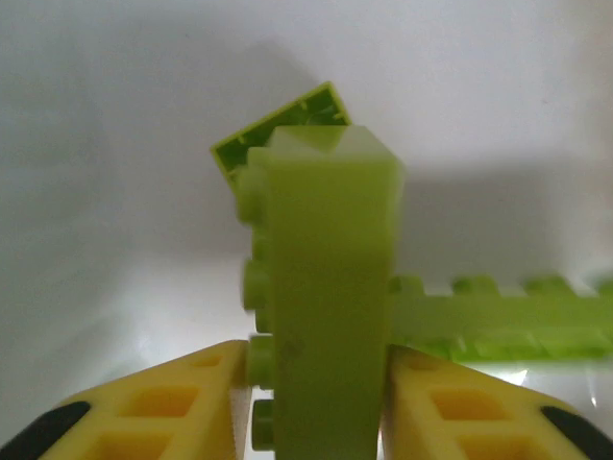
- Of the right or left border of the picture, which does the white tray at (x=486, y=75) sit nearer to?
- Right.
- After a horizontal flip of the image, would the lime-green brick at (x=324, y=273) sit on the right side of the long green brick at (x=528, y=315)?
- Yes.
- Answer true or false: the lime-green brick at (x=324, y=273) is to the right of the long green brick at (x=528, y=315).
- False.
